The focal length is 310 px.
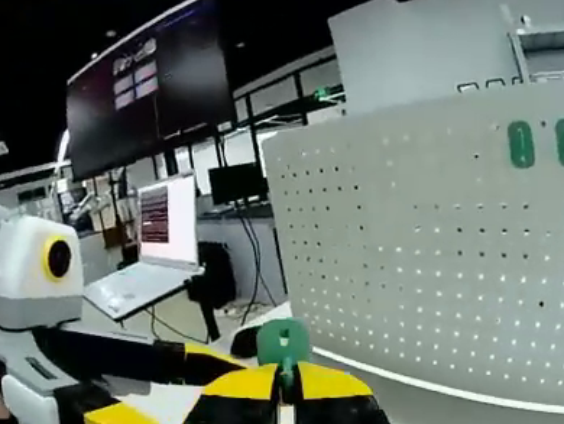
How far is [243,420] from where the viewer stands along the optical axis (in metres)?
0.064

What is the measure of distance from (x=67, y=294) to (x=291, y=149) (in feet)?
1.181

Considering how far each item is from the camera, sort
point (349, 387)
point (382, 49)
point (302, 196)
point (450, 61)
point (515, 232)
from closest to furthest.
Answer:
point (349, 387) → point (515, 232) → point (302, 196) → point (450, 61) → point (382, 49)

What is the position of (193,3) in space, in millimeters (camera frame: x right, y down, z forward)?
(-206, -488, 572)

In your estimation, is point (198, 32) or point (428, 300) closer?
point (428, 300)

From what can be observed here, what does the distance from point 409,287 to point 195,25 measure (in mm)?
666

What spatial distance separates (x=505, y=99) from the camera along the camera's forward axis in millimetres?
221

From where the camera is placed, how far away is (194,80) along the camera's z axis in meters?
0.604

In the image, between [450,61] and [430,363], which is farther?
[450,61]

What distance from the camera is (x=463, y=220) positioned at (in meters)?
0.283

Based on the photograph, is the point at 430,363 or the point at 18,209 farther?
the point at 18,209

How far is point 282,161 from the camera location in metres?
0.463

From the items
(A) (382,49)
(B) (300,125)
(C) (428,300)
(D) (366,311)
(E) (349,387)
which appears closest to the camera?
(E) (349,387)

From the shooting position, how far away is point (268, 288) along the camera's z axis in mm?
2652

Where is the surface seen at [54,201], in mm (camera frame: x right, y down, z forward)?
(-4104, -217, 4408)

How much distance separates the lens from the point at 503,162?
0.239m

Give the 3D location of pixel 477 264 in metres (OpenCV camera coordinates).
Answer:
(0.211, 0.054, 0.277)

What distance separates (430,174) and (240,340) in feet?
1.490

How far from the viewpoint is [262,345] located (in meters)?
0.134

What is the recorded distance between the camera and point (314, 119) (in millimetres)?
4021

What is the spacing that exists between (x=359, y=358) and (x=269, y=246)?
2158 mm

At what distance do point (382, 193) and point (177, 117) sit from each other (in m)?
0.489

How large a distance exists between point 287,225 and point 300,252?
0.159 feet
